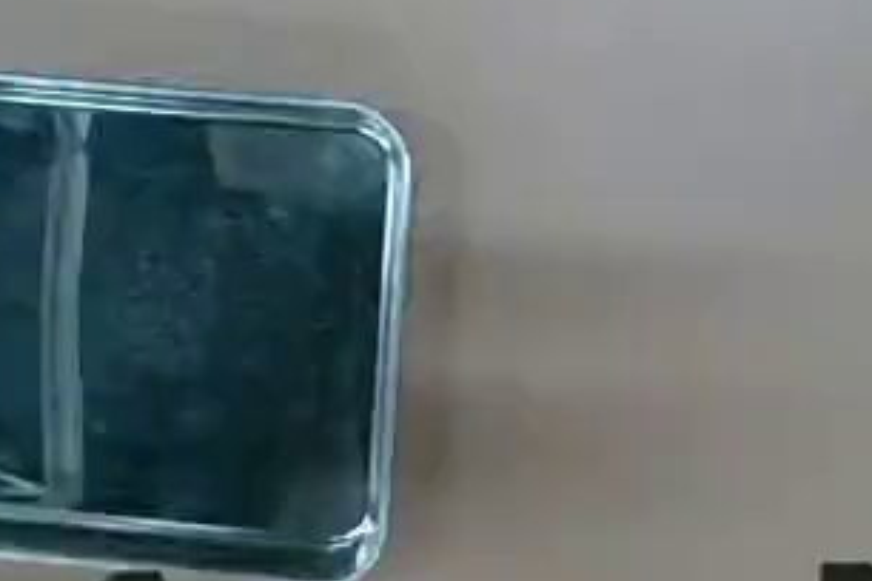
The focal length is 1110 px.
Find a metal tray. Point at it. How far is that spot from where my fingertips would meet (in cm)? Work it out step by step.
Where the fingertips would meet: at (504, 573), depth ≈ 15.6 cm
Metal tray: at (152, 380), depth ≈ 46.5 cm
Ahead = object depth - fingertip depth = 46.5 - 15.6 = 30.9 cm
Right of the fingertips ≈ -16.6 cm
Down from the fingertips ≈ 2.7 cm
Total distance = √(ahead² + right² + down²) = √(30.9² + (-16.6)² + 2.7²) = 35.2 cm
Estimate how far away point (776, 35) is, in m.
0.444
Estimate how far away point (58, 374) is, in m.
0.466
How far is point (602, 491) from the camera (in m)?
0.464
